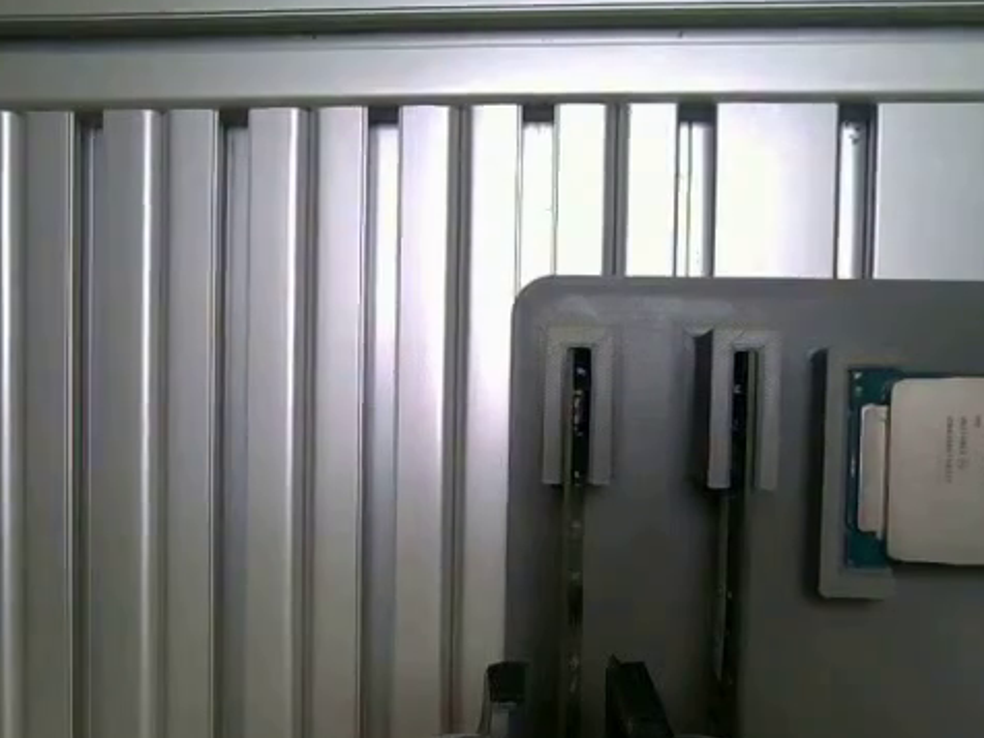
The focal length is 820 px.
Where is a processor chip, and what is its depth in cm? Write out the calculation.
Pixel: (976, 441)
Edges: (971, 564), (975, 378)
Span in pixels = sqrt((975 - 971)**2 + (564 - 378)**2) = 186 px
Real span ~ 4.2 cm
Distance = focal length * real span / span in pixels = 820 * 4.2 / 186 = 18.5 cm
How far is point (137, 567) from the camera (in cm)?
21.9
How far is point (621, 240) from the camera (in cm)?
20.8
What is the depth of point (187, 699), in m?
0.219
